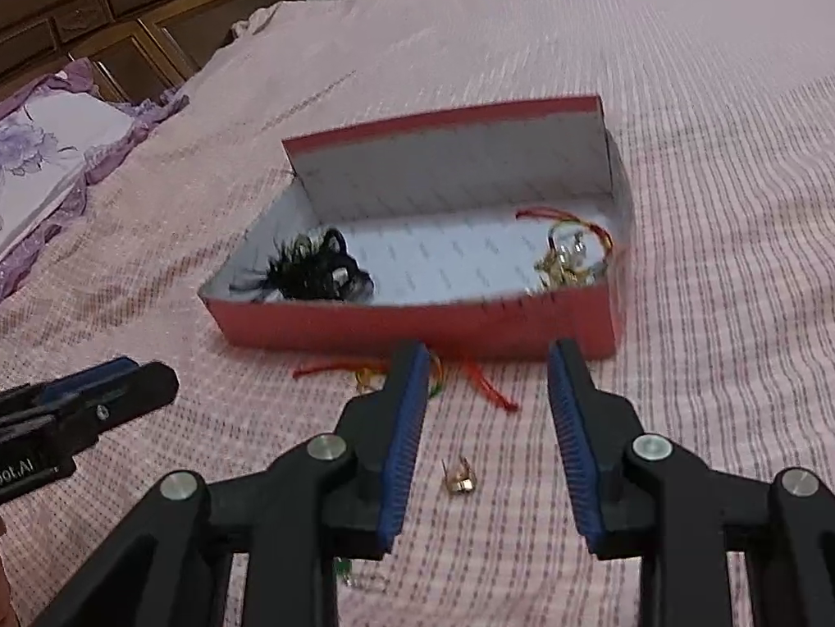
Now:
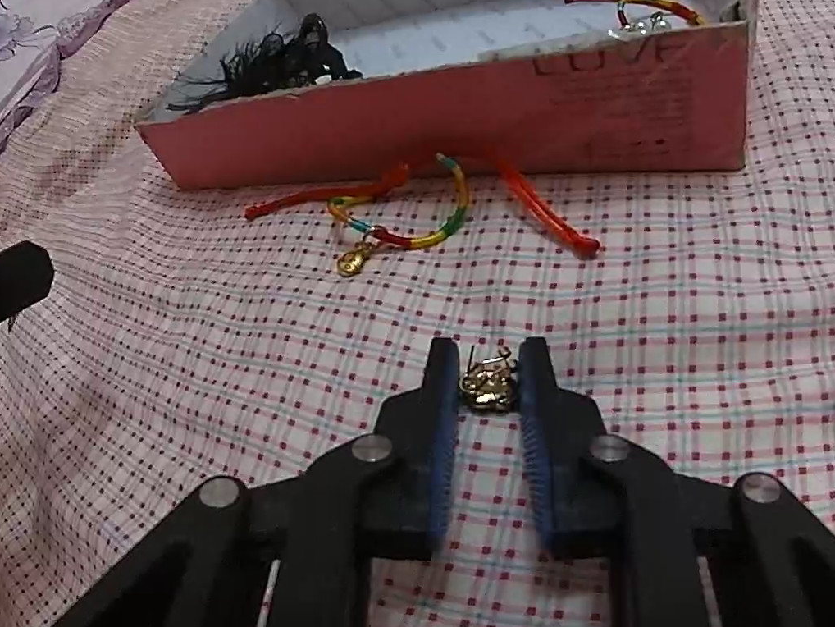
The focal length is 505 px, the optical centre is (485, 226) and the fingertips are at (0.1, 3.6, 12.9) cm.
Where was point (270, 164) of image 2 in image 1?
[307, 340]
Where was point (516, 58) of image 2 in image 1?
[471, 303]
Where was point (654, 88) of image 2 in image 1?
[554, 317]
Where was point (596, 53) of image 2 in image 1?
[517, 302]
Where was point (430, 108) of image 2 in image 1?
[419, 323]
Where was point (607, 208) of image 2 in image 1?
[526, 382]
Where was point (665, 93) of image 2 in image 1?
[561, 319]
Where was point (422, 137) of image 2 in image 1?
[414, 336]
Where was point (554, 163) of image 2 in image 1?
[495, 354]
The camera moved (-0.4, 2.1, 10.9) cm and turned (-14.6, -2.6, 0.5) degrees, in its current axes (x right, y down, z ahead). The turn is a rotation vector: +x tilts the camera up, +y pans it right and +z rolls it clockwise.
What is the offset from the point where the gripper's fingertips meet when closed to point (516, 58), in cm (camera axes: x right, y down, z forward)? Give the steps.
Same point in image 1: (471, 303)
Lens distortion: small
Corrected for the turn = (471, 303) rotated by (14.6, 2.6, -0.5) degrees = (494, 174)
Disparity in y = 174 - 58 = 116 px
Pixels from centre = 174 - 226 = -52 px
Depth = (focal length × move down - pixels from centre × move ahead) / disparity = (505 × 2.1 - (-52) × 10.9) / 116 = (1060.5 - (-566.8)) / 116 = 1627.3 / 116 = 14.0 cm
Right of the camera ≈ 0.9 cm
Down from the camera ≈ -4.9 cm
From the fingertips = (right, down, depth) - fingertips = (0.9, -4.9, 14.0) - (0.1, 3.6, 12.9) = (0.8, -8.5, 1.1) cm
Would closing now pinch that exact spot? no
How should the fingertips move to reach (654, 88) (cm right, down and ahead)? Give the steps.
Same point in image 1: (554, 317)
Lens distortion: too large to triangulate
Depth by eye ≈ 13.4 cm
Right of the camera ≈ 4.8 cm
Down from the camera ≈ -3.9 cm
From the fingertips = (right, down, depth) - fingertips = (4.8, -3.9, 13.4) - (0.1, 3.6, 12.9) = (4.7, -7.5, 0.5) cm
Would closing now pinch that exact spot? no
